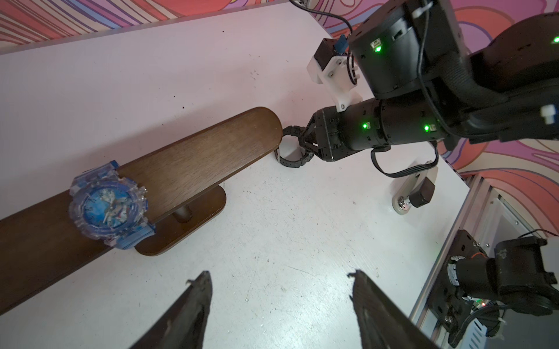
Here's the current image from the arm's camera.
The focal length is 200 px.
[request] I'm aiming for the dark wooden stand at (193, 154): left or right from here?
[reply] Left.
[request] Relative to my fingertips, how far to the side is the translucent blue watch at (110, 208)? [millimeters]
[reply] 109 mm to the left.
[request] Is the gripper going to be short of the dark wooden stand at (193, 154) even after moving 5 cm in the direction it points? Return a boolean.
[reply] True
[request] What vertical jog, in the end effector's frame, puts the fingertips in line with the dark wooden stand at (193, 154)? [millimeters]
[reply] 26 mm up.
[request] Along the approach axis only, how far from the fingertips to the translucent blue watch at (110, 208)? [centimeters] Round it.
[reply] 4 cm.
